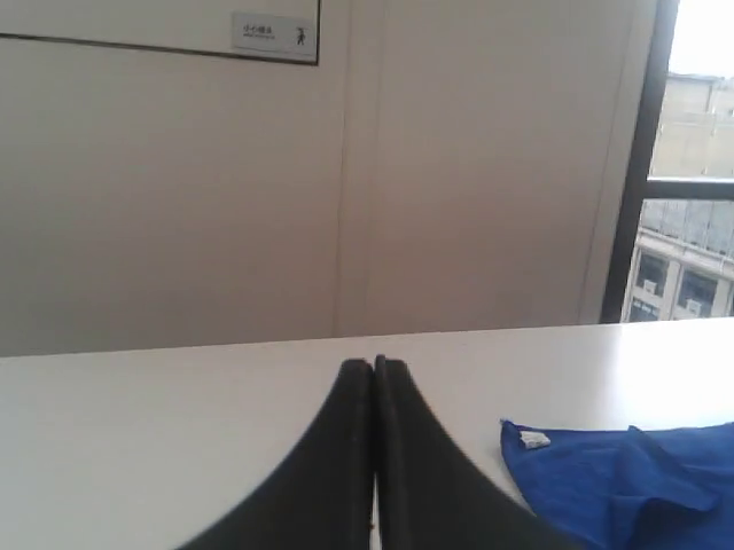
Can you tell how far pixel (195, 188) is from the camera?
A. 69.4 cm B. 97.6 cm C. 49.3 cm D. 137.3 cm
B. 97.6 cm
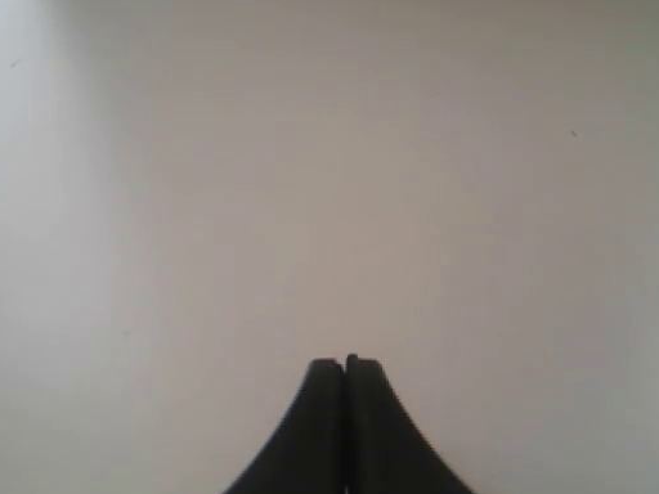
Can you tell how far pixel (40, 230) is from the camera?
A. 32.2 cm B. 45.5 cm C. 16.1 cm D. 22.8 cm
A. 32.2 cm
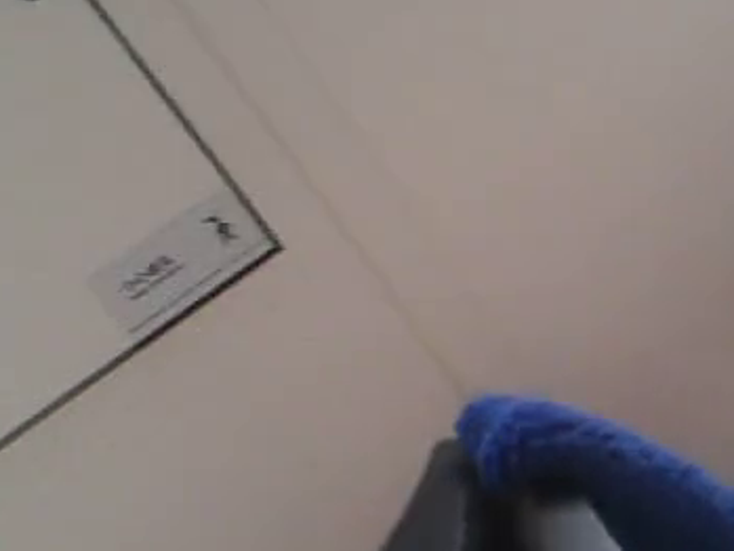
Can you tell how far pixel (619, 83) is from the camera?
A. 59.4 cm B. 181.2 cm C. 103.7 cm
C. 103.7 cm
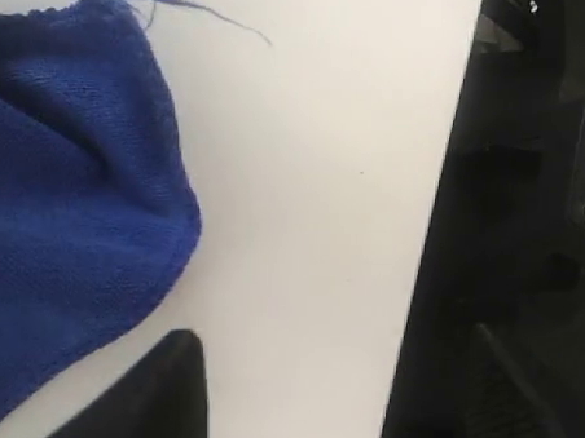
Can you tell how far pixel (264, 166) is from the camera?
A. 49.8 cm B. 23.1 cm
B. 23.1 cm
